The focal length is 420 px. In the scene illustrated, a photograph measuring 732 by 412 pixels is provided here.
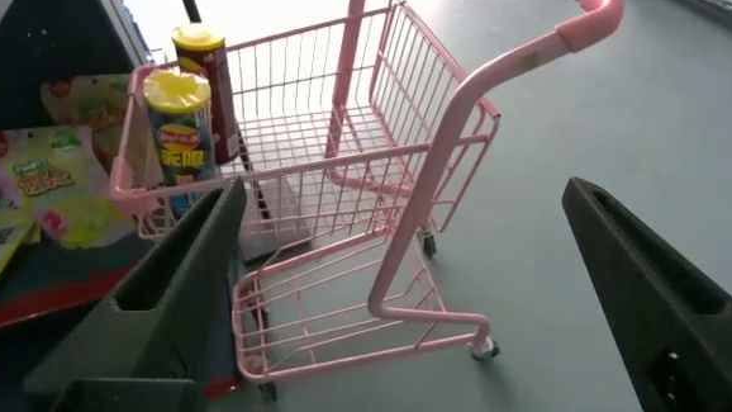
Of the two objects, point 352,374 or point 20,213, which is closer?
point 20,213

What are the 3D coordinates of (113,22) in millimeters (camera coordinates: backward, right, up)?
(-702, -424, 309)

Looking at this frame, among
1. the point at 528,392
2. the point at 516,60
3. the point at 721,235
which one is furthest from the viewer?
the point at 721,235

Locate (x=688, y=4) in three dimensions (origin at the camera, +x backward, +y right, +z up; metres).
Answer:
(-2.295, 1.796, 1.123)

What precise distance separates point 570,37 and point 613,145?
1448 mm

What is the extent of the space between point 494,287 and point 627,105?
45.07 inches

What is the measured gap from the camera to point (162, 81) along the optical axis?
46.0cm

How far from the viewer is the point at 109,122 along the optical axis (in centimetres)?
71.6

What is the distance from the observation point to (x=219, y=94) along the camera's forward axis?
0.605 metres

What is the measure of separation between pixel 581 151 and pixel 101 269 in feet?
5.253

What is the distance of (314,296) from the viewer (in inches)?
47.42

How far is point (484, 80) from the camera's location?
1.374 ft

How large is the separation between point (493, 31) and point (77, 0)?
2114 millimetres

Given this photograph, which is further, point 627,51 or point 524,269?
point 627,51

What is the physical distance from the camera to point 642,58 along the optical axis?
2.022 meters

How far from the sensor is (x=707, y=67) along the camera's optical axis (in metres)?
1.977

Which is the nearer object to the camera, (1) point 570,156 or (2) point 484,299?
(2) point 484,299

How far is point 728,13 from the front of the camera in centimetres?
215.9

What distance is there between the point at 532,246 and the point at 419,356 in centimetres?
52.5

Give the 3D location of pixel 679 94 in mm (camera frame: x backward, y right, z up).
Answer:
(-1842, 1402, 499)

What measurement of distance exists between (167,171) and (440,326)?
2.803 ft

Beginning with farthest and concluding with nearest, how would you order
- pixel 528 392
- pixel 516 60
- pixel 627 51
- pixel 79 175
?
pixel 627 51
pixel 528 392
pixel 79 175
pixel 516 60

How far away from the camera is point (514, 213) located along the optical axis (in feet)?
4.631
